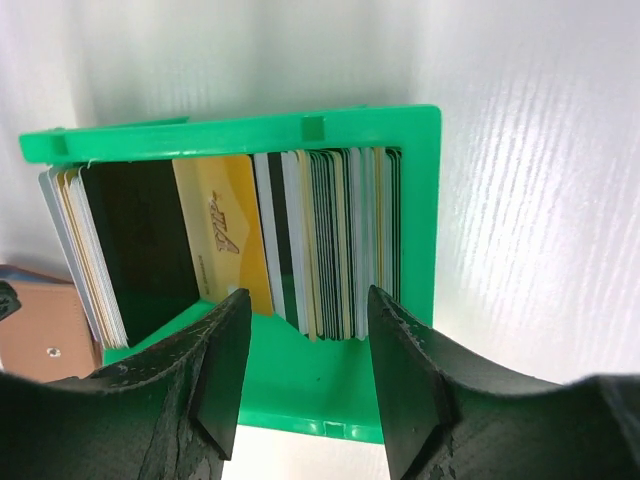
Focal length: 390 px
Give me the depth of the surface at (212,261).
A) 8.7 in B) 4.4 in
A

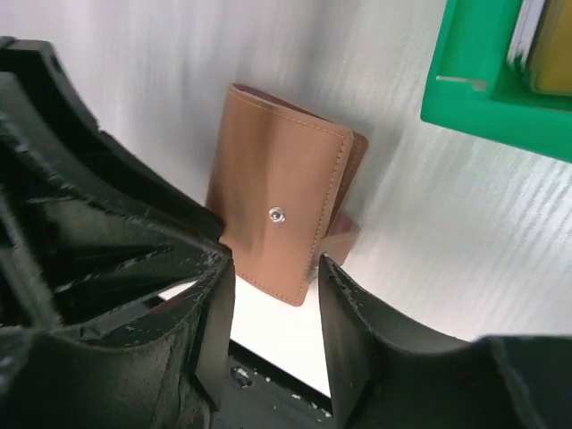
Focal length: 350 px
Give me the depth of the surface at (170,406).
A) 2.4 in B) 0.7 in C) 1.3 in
A

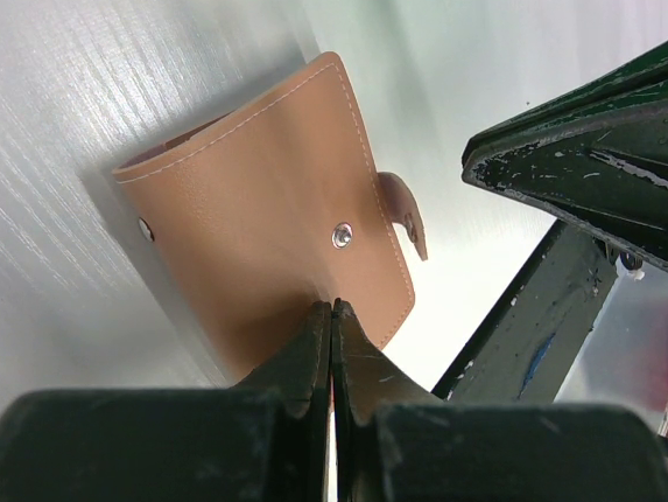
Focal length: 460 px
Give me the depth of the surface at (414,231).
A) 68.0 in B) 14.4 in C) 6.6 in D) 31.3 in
C

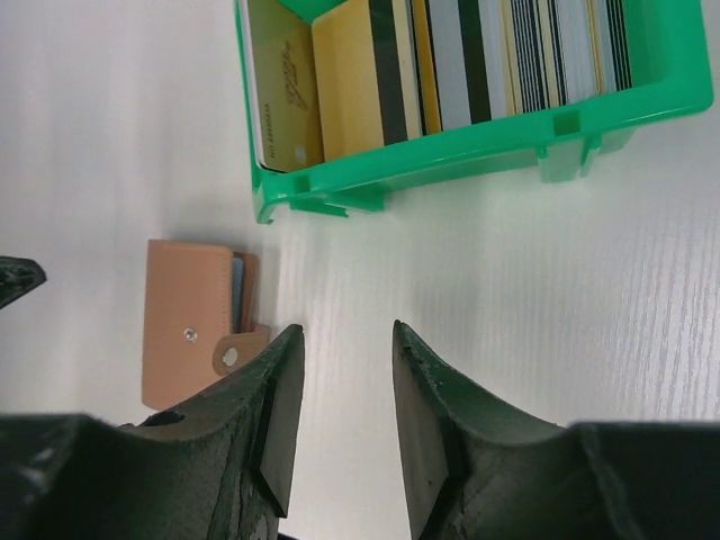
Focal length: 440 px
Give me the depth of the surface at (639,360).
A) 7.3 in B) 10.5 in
A

